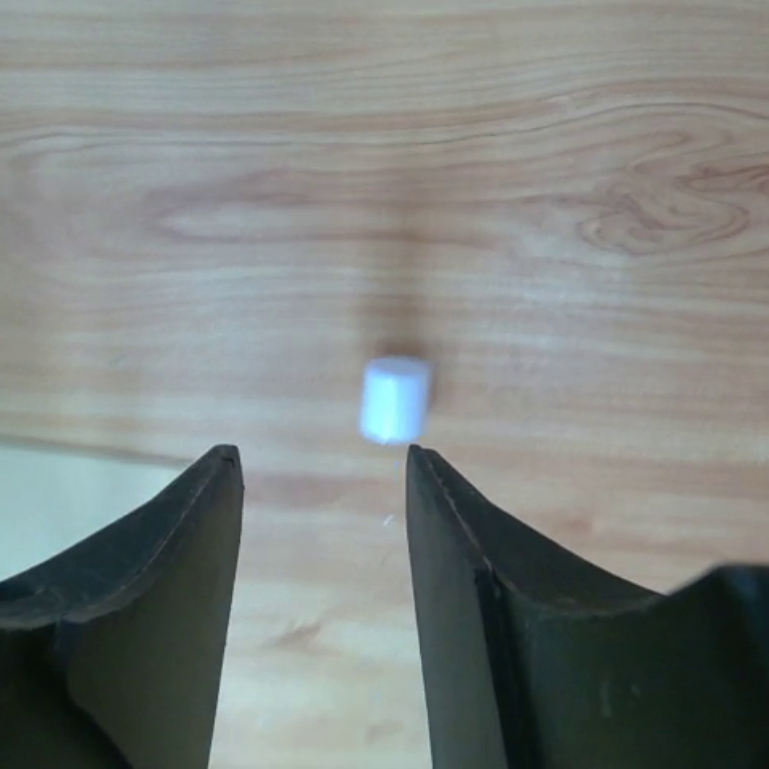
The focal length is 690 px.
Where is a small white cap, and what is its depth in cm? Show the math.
Location: (398, 377)
Edge pixels: (391, 443), (399, 357)
Size in pixels = √((399 - 391)² + (443 - 357)²) = 86 px
Actual size ≈ 2.6 cm
Distance = focal length × actual size / size in pixels = 690 × 2.6 / 86 = 20.9 cm
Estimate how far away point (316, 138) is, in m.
0.199
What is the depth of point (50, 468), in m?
0.248
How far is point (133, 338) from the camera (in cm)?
22.7
